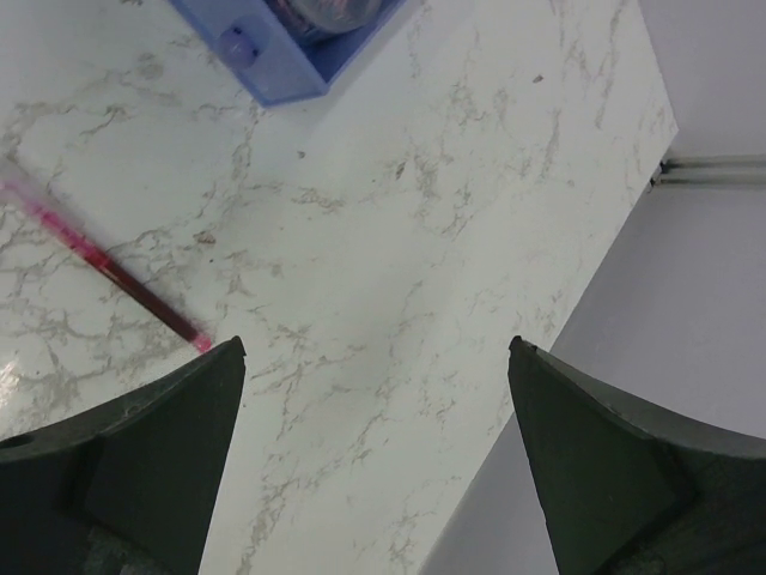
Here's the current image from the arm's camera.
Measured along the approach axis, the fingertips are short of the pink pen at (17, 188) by 10.0 cm.
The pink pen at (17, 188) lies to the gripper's left.
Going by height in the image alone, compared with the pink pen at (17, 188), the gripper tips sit lower.
